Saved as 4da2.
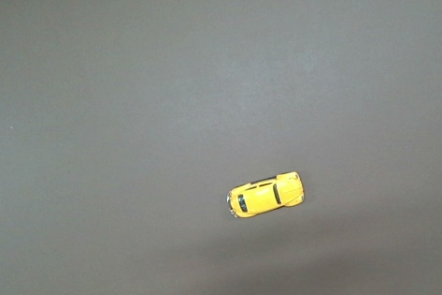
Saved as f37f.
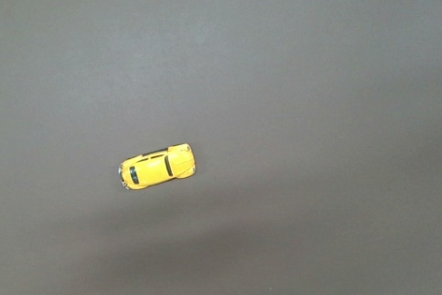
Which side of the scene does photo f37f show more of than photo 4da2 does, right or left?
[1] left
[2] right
[2]
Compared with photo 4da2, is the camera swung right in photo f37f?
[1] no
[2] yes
[2]
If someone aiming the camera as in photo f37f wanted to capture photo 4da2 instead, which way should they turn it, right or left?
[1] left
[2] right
[1]
